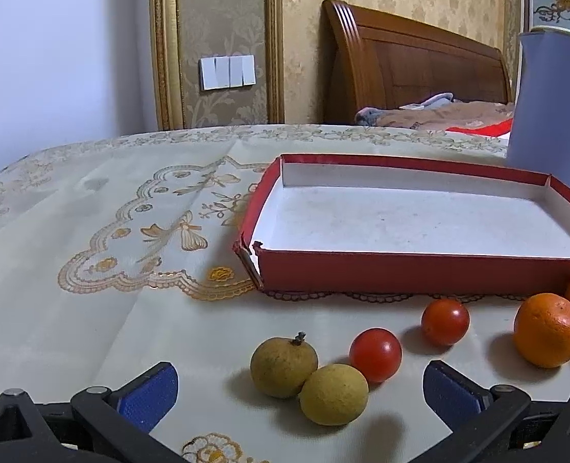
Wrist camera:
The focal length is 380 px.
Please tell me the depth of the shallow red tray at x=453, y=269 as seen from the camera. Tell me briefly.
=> It's 21.8 cm away.
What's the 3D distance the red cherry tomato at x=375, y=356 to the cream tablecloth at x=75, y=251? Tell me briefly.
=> They're about 25.8 cm apart.
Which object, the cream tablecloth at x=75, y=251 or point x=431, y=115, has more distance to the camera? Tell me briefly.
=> That's point x=431, y=115.
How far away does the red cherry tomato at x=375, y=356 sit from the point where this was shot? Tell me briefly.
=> It's roughly 16.4 cm from the lens.
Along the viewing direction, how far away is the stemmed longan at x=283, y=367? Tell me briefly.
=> 15.7 cm, roughly.
